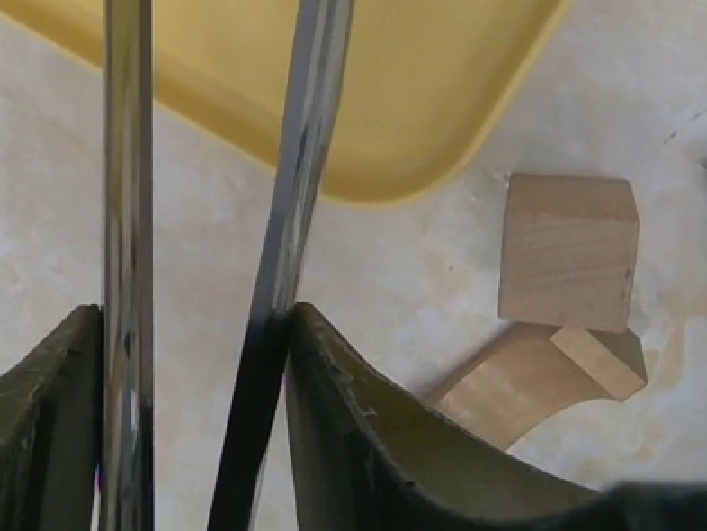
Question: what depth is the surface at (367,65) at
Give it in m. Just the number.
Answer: 0.22

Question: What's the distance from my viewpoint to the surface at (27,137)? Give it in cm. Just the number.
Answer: 25

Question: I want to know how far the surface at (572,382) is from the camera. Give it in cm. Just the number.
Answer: 23

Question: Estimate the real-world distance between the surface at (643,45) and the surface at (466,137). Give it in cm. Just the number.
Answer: 5

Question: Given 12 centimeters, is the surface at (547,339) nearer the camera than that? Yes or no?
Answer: no

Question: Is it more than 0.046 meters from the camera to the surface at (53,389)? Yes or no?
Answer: yes

